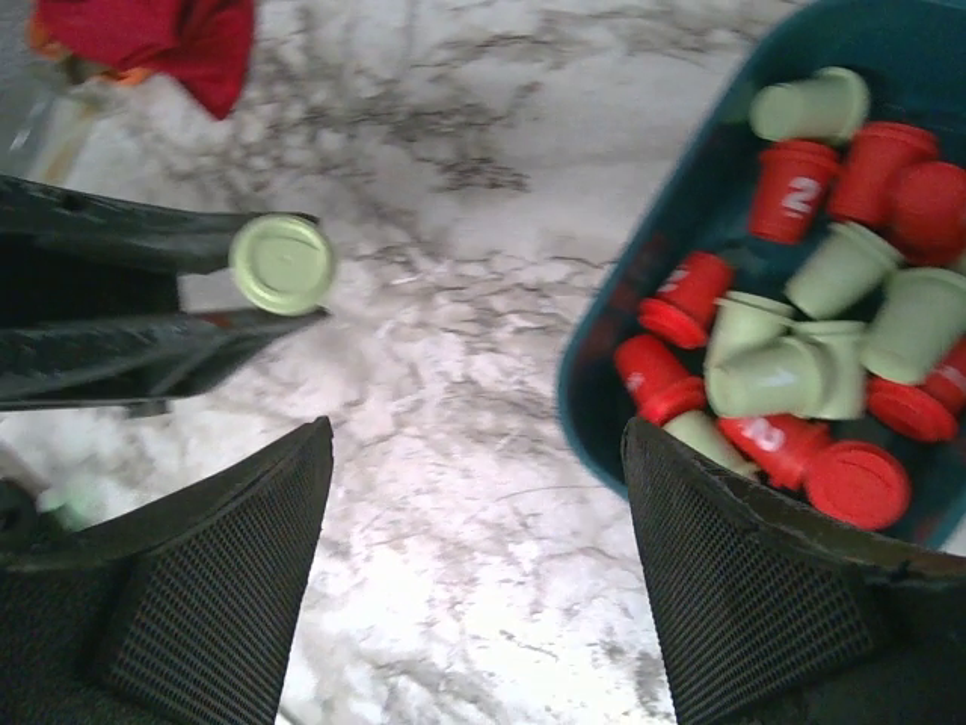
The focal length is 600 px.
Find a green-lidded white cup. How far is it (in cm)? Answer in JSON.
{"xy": [921, 320], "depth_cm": 23.7}
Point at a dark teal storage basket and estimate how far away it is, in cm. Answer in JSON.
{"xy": [903, 44], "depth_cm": 25.9}
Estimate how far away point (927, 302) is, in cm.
23.9
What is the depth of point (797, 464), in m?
0.262
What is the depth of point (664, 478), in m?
0.115
